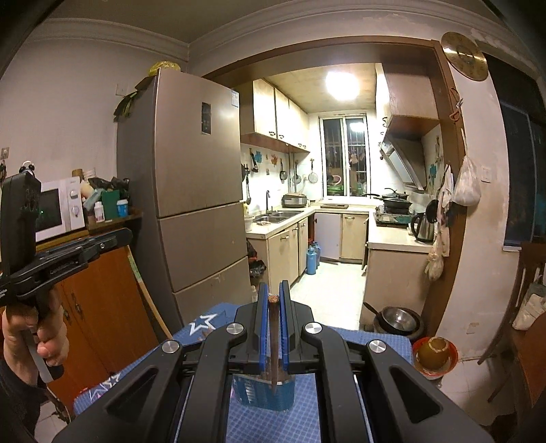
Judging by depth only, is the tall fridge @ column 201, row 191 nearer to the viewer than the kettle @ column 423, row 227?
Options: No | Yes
Yes
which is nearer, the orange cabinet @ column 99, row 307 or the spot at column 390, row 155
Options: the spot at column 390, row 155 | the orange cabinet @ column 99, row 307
the orange cabinet @ column 99, row 307
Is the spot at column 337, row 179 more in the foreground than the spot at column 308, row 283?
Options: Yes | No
No
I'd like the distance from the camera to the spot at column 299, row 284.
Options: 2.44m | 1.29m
2.44m
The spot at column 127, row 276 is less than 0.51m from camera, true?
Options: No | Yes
No
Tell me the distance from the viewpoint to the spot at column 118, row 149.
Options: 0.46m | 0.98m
0.98m
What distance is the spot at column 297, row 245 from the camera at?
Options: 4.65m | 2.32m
2.32m
